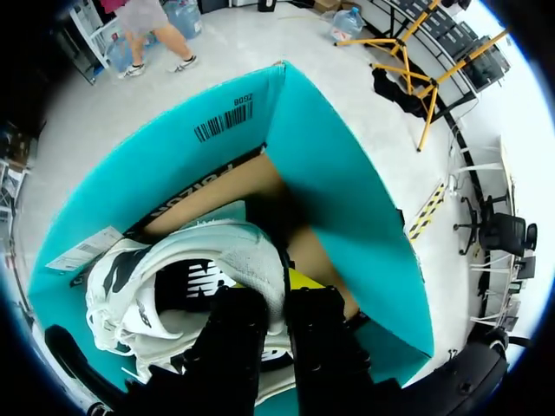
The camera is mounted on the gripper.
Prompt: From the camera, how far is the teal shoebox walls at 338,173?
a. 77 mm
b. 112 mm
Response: b.

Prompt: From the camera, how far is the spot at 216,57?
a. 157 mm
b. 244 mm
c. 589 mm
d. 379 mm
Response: b.

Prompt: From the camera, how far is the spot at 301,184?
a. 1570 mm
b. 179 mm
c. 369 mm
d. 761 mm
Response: b.

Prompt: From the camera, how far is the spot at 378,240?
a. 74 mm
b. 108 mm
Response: b.

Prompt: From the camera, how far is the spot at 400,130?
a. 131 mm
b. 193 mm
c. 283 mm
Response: c.

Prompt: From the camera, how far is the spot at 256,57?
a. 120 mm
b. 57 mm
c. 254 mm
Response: c.

